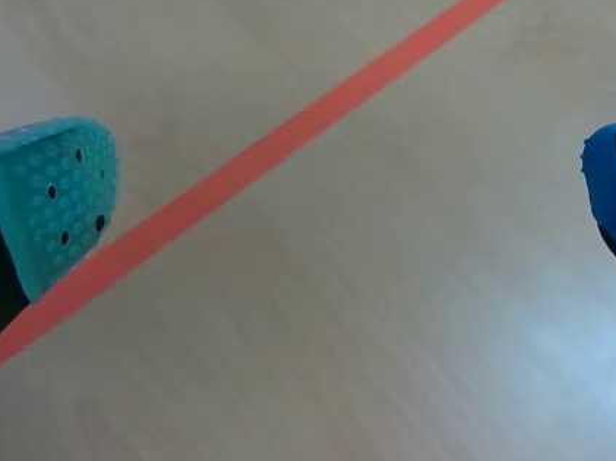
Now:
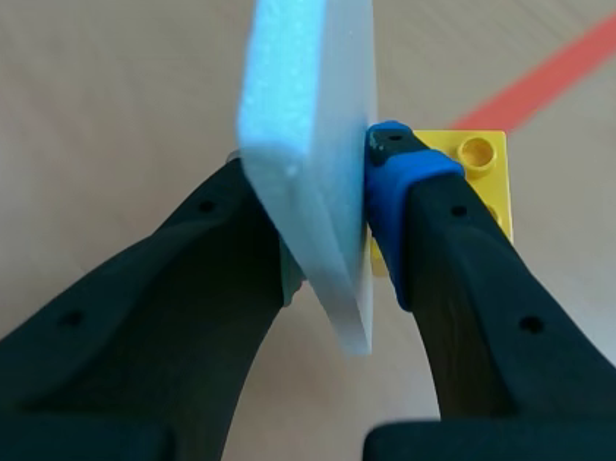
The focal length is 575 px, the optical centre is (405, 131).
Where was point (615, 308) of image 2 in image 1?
[488, 181]
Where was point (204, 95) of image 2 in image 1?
[192, 55]
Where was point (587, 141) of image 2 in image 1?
[483, 62]
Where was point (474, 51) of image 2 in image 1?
[398, 0]
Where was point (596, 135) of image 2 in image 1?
[491, 57]
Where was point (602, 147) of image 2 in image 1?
[494, 66]
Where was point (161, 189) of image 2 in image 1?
[165, 122]
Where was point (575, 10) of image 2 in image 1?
out of view
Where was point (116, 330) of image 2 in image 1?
on the gripper
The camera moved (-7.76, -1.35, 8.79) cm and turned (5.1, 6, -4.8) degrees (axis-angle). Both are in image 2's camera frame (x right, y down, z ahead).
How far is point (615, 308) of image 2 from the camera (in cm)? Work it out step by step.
Match in image 1: (488, 181)
Lens distortion: small
Corrected for the turn = (488, 181) rotated by (-5.1, -6, 4.8) degrees = (421, 237)
Parallax in x = 421 - 615 = -194 px
Pixels from centre = 421 - 405 = 16 px
Depth = (focal length * move right - pixels from centre * move ahead) / parallax = (575 * (-7.76) - 16 * 8.79) / (-194) = (-4462 - 140.64) / (-194) = -4602.64 / (-194) = 23.7 cm
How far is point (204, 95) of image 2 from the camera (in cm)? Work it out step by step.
Match in image 1: (192, 55)
Lens distortion: small
Corrected for the turn = (192, 55) rotated by (-5.1, -6, 4.8) degrees = (128, 84)
Parallax in x = 128 - 204 = -76 px
Pixels from centre = 128 - 405 = -277 px
Depth = (focal length * move right - pixels from centre * move ahead) / parallax = (575 * (-7.76) - (-277) * 8.79) / (-76) = (-4462 - (-2434.83)) / (-76) = -2027.17 / (-76) = 26.7 cm
